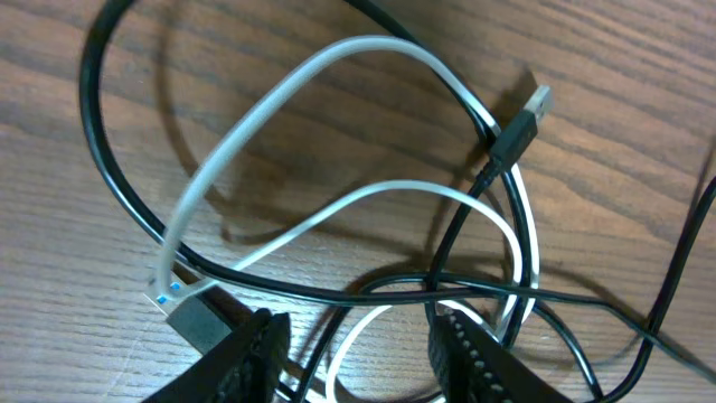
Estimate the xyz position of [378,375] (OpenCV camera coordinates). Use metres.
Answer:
(0.008, 0.073, 0.152)

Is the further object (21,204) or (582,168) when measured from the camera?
(582,168)

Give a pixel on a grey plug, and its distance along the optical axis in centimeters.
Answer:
[187, 311], 12.7 centimeters

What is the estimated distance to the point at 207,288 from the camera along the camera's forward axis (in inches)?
5.17

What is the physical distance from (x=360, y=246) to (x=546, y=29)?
11.9 cm

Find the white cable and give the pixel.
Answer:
(385, 187)

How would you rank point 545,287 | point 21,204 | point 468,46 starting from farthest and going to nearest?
1. point 545,287
2. point 468,46
3. point 21,204

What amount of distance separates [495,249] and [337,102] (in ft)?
0.297

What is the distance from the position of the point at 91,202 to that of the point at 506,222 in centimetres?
15.8

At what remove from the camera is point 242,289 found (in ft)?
0.446

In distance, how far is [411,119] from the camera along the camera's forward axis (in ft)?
0.467

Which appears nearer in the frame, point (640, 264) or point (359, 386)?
point (359, 386)

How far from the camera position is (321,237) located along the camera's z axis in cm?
14.0

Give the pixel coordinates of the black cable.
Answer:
[91,123]

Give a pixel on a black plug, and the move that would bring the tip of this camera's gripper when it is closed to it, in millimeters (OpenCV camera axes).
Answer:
(517, 132), offset (61, -60, 43)

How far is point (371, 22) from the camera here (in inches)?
5.32

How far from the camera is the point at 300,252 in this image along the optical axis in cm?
13.9

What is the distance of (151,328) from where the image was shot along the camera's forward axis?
0.131 metres

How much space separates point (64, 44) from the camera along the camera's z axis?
0.115 meters

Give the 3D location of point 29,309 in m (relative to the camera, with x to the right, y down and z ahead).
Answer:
(-0.112, 0.036, 0.122)

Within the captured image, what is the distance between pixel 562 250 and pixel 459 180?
6.1cm
